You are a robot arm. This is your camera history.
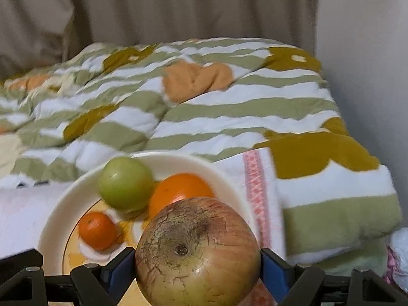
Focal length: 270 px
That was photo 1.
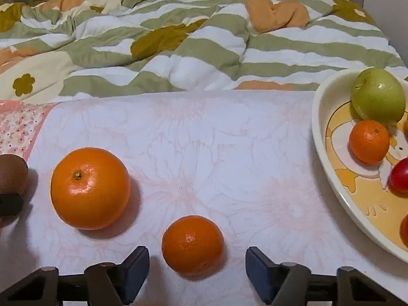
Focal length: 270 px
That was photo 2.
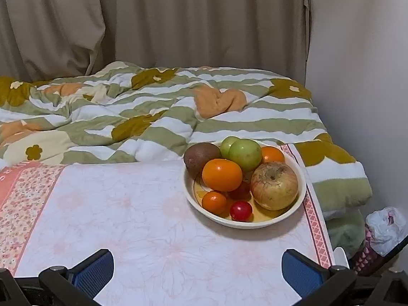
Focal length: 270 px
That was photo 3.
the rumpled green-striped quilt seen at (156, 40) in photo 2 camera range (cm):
57.5
